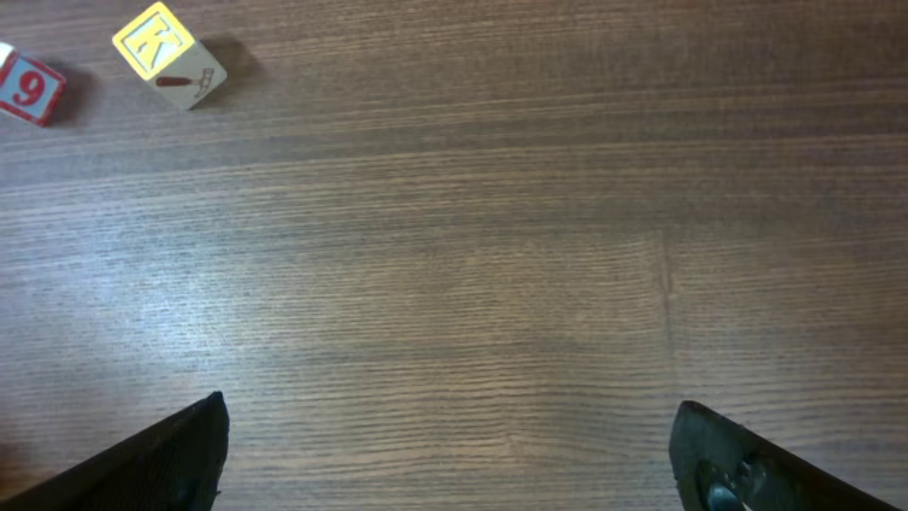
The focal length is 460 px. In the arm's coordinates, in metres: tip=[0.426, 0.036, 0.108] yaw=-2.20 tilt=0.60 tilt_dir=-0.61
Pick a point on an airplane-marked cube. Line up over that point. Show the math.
Airplane-marked cube: at (168, 57)
Spot straight below the gripper: (453, 373)
Gap right in the picture ≈ -0.131 m
Gap up in the picture ≈ 0.141 m
Picture right, in the arm's axes = (cos(yaw), sin(yaw)) = (cos(-2.20), sin(-2.20)) = (-0.589, -0.808)
Picture up, in the arm's axes = (-sin(yaw), cos(yaw)) = (0.808, -0.589)
Move = gap right × picture right + gap up × picture up = -0.131 × (-0.589, -0.808) + 0.141 × (0.808, -0.589) = (0.191, 0.023) m
Goal = tip + move = (0.426, 0.036) + (0.191, 0.023) = (0.617, 0.059) m
Distance to move = √(0.191² + 0.023²) = 0.192 m
Lined up before the move (within 0.02 m)? 0.192 ≥ 0.02, so no
